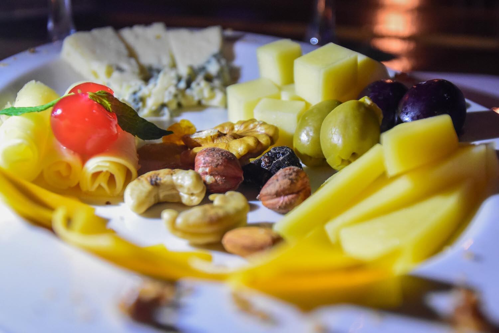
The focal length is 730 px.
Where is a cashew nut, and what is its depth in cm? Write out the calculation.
Position in the image: (209, 219)
Opposite edges: (170, 230), (249, 207)
Size in pixels = √((249 − 170)² + (230 − 207)²) = 82 px
True size ≈ 2.6 cm
Distance from the camera = focal length × true size / size in pixels = 730 × 2.6 / 82 = 23.1 cm
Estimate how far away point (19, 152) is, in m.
0.254
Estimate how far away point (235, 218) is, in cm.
23.6
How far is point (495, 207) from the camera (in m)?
0.231
